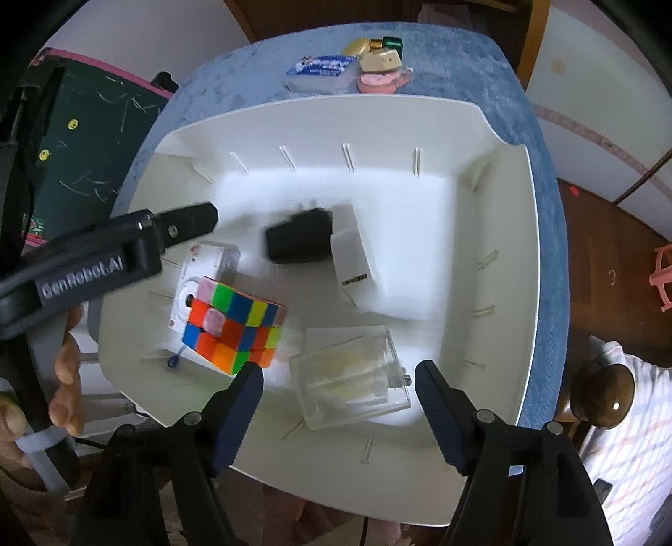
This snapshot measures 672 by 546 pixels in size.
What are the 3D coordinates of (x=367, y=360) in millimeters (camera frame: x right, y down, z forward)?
(17, 39, 157)

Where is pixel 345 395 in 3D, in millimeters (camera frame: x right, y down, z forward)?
(4, 62, 157)

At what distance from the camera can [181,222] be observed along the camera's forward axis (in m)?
0.106

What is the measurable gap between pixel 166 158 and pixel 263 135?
11.1 cm

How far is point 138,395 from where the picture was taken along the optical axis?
0.147 meters

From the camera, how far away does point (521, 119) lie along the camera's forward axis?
0.186 metres

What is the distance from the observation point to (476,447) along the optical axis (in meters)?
0.062

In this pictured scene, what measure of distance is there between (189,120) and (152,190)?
232mm

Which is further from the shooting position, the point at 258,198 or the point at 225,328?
the point at 258,198

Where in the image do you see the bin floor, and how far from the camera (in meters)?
[441, 219], 0.192 meters

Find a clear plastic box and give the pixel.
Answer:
(353, 373)

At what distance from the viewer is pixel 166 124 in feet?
1.066

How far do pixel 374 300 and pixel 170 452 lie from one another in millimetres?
166

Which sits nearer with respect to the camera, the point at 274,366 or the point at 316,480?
the point at 316,480

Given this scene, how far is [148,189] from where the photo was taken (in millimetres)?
185

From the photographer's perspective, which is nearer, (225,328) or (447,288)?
(225,328)

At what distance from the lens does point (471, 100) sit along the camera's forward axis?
0.203 metres

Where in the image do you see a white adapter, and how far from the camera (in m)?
[357, 256], 0.145 m

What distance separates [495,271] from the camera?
0.146 m

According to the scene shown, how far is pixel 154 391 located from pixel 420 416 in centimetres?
21.7

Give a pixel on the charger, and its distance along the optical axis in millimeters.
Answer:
[298,241], 189 millimeters
